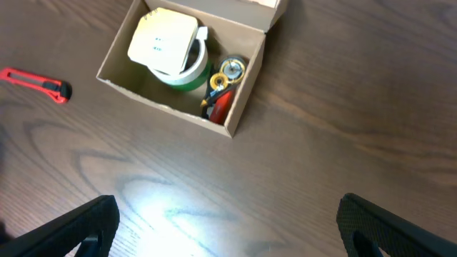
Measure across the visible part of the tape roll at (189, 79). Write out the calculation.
Actual size ~ 7.2 cm
Edge pixels: (165, 83), (207, 56)
Size in the image = sqrt((207 - 165)**2 + (83 - 56)**2) = 50 px
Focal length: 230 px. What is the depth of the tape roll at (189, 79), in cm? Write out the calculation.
Distance = focal length * actual size / size in the image = 230 * 7.2 / 50 = 33.1 cm
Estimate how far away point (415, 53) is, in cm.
37.4
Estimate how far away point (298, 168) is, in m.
0.359
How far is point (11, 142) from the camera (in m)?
0.413
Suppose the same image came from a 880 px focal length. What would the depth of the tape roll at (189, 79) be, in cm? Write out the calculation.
Distance = focal length * actual size / size in the image = 880 * 7.2 / 50 = 126.7 cm
